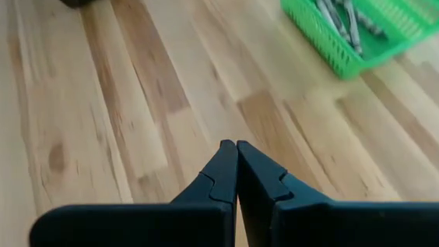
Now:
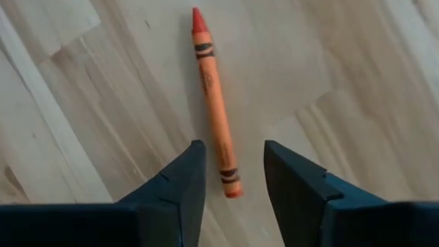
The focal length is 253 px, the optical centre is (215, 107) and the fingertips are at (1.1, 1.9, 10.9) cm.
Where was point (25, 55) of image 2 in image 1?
[123, 177]
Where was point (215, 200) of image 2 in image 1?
out of view
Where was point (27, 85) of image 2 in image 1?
[120, 194]
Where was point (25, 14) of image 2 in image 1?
[130, 155]
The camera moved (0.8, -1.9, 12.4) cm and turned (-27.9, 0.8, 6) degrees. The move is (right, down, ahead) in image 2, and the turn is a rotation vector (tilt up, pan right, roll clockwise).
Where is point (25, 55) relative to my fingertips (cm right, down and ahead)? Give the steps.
Match in image 1: (123, 177)
Lens distortion: small
Without the rotation = (123, 177) rotated by (27.9, -0.8, -6) degrees = (122, 61)
Shift in x = 122 - 25 = 97 px
Pixels from centre = 122 - 215 = -93 px
Depth = (focal length * move right - pixels from centre * move ahead) / shift = (253 * 0.8 - (-93) * 12.4) / 97 = (202.4 - (-1153.2)) / 97 = 1355.6 / 97 = 14.0 cm
Right of the camera ~ -10.7 cm
Down from the camera ~ -2.9 cm
From the fingertips = (right, down, depth) - fingertips = (-10.7, -2.9, 14.0) - (1.1, 1.9, 10.9) = (-11.8, -4.8, 3.1) cm
Between the fingers? no
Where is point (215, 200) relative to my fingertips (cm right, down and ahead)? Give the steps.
Match in image 1: out of view, so can't triangulate
Depth ~ 13.0 cm
Right of the camera = (x - centre x) * depth / focal length = (215 - 215) * 13.0 / 253 = 0.0 cm
Down from the camera = (y - centre y) * depth / focal length = (200 - 107) * 13.0 / 253 = 4.8 cm
From the fingertips = (right, down, depth) - fingertips = (0.0, 4.8, 13.0) - (1.1, 1.9, 10.9) = (-1.1, 2.9, 2.1) cm
Between the fingers? no
